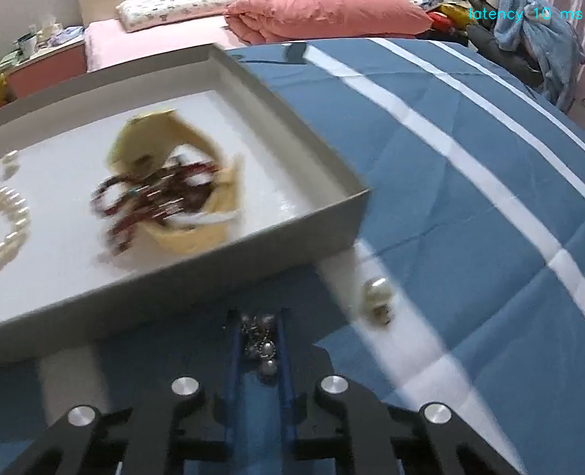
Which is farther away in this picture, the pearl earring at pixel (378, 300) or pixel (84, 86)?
pixel (84, 86)
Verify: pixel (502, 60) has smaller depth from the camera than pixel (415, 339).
no
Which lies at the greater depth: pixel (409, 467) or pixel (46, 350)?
pixel (46, 350)
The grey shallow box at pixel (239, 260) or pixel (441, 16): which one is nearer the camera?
the grey shallow box at pixel (239, 260)
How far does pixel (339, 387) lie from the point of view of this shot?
0.078m
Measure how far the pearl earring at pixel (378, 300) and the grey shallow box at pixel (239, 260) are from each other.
0.059m
